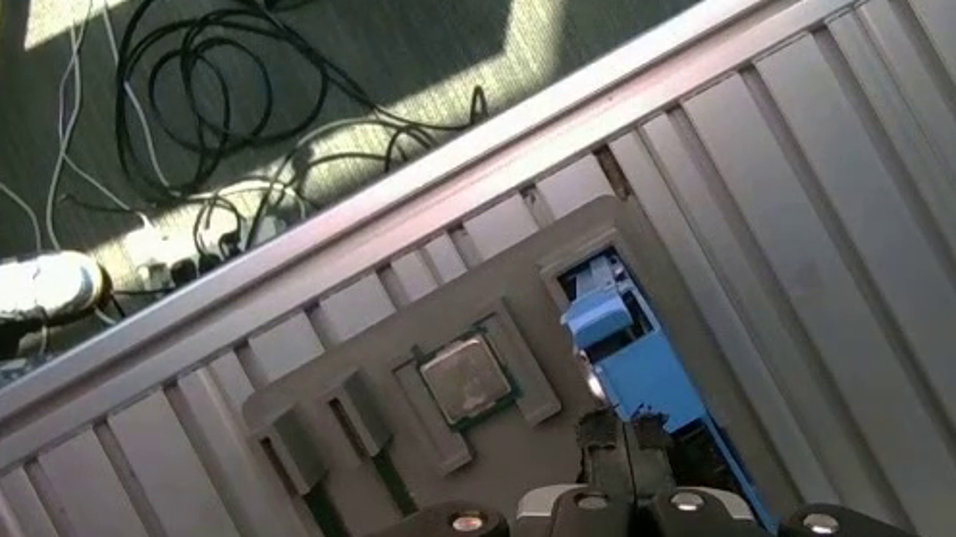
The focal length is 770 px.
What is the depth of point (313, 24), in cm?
121.0
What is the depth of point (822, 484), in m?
0.360
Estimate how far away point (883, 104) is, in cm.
36.2
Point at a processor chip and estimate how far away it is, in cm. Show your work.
Position in the image: (465, 376)
Edges: (448, 348), (483, 410)
Apparent size = √((483 - 448)² + (410 - 348)²) = 71 px
Real size ≈ 3.3 cm
Distance = focal length · real size / apparent size = 770 · 3.3 / 71 = 35.8 cm
